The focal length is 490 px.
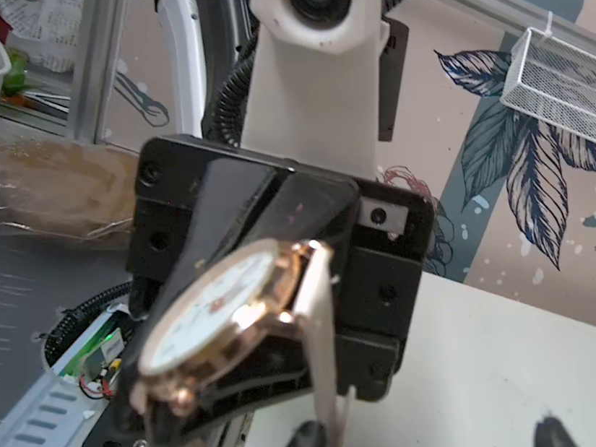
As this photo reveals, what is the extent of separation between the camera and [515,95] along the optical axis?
53.7 cm

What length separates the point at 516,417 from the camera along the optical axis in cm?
48.7

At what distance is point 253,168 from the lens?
0.163 m

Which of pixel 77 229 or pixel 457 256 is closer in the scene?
pixel 77 229

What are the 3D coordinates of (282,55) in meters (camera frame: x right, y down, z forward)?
(-0.004, -0.052, 0.165)

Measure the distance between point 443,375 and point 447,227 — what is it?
0.261 metres

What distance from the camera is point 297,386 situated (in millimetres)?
140

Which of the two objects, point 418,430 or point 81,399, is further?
point 418,430

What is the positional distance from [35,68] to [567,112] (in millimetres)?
819

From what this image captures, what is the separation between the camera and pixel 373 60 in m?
0.156

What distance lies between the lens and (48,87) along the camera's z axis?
0.847m

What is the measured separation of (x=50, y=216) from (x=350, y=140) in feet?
1.344

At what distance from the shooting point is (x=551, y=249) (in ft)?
2.307

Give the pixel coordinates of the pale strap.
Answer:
(323, 336)

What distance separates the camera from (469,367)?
1.749 ft

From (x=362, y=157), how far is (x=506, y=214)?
59.2 centimetres

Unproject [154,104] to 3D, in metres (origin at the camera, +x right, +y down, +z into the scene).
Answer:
(-0.181, -0.153, 0.713)

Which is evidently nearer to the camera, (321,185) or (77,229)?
(321,185)
